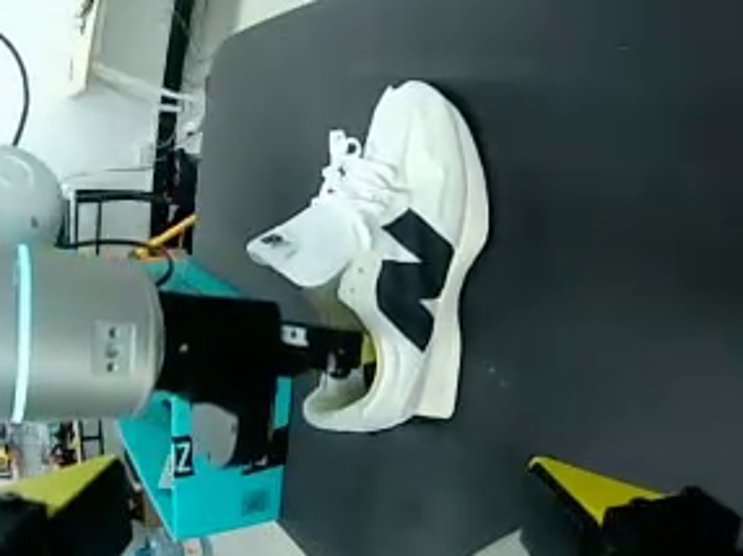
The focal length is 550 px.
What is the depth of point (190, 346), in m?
0.306
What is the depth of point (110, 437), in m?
3.475
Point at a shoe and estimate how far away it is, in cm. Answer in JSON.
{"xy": [396, 224], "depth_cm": 40.9}
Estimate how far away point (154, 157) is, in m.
3.341
